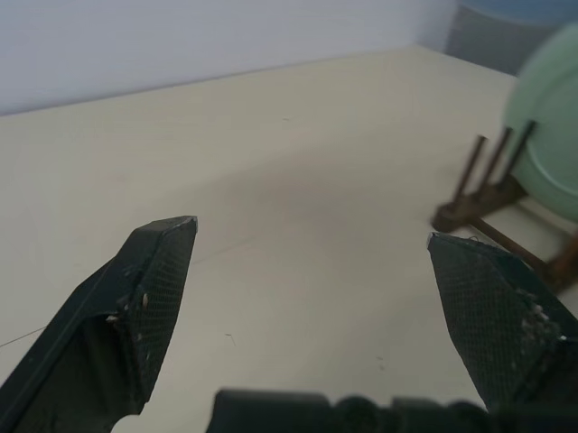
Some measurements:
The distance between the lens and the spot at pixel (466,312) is 3.3 inches.
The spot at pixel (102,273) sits 2.6 inches from the camera.
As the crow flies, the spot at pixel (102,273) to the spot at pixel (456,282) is 3.2 inches.
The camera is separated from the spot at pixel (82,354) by 2.3 inches.
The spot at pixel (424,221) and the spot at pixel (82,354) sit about 12.9 inches from each other.
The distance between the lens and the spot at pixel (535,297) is 2.6 inches.
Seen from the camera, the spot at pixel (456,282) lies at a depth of 3.5 inches.
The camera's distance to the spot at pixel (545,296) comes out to 2.6 inches.
